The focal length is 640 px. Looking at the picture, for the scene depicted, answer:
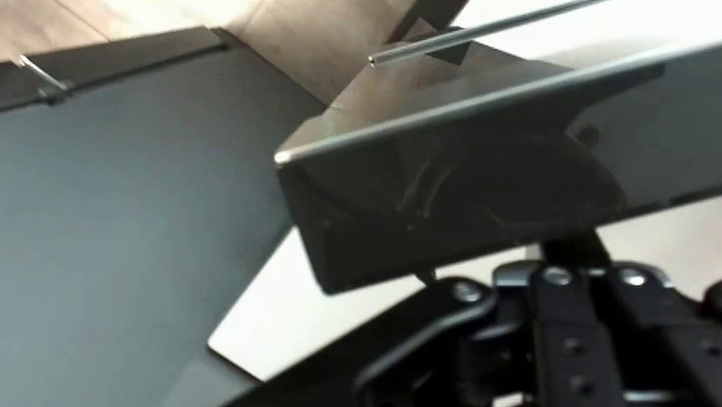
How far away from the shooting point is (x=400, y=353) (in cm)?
10.4

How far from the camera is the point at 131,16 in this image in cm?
130.2

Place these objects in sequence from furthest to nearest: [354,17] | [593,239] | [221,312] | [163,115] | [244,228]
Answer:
[354,17], [163,115], [244,228], [221,312], [593,239]

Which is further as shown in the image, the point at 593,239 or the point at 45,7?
the point at 45,7

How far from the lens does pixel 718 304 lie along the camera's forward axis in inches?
4.45

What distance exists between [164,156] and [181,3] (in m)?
0.685

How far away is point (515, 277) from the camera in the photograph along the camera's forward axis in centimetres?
13.2

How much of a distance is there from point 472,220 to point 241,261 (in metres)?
0.520

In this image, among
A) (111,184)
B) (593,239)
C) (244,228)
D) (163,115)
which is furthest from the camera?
(163,115)

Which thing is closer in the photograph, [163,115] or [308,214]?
[308,214]

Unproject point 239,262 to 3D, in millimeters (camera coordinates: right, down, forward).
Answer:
(-111, 54, 617)

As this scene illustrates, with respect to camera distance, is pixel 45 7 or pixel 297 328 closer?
pixel 297 328

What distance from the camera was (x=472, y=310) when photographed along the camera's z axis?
11.5 centimetres

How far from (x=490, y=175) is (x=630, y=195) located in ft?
0.088

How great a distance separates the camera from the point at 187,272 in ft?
1.838

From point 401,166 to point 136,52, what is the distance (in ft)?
2.801

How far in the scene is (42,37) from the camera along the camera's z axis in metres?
1.339

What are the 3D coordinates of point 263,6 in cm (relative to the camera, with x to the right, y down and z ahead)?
(-18.6, -37.9, 126.0)

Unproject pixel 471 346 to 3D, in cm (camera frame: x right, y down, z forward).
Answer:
(2.0, 2.6, 11.8)

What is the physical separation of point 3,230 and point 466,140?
45.0 cm

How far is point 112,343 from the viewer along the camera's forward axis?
45.0 cm

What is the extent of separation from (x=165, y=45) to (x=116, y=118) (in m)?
0.322

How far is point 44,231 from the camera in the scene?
0.501 m
